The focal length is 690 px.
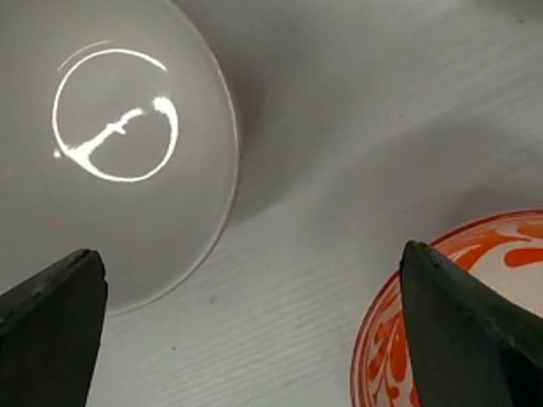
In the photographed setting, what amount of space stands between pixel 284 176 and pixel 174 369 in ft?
0.310

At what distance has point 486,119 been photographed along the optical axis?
246 millimetres

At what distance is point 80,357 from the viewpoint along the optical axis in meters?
0.128

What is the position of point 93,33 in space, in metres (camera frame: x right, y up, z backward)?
(-0.061, 0.058, -0.233)

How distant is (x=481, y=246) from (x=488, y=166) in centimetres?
3.3

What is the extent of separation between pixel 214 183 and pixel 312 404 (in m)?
0.111

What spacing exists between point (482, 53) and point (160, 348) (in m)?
0.171

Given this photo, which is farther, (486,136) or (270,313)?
(270,313)

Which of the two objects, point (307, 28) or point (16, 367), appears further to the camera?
point (307, 28)

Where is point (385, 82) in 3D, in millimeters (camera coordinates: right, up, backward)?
(41, 44, -246)

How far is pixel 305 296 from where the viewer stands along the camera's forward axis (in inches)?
10.71

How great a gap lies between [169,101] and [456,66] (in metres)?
0.103

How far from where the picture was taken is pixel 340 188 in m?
0.258

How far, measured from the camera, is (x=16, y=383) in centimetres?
9.8

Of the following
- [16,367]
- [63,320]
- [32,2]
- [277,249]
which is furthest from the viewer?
[277,249]

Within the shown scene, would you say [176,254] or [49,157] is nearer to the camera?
[176,254]

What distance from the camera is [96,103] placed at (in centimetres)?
24.8

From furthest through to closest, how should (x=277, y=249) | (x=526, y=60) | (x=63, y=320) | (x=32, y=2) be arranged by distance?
1. (x=277, y=249)
2. (x=526, y=60)
3. (x=32, y=2)
4. (x=63, y=320)

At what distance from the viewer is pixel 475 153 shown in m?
0.249

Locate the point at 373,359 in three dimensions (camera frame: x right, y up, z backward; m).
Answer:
(0.033, -0.050, -0.225)

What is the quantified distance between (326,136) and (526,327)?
0.541ft

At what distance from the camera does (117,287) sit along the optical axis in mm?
224

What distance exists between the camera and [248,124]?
256 millimetres
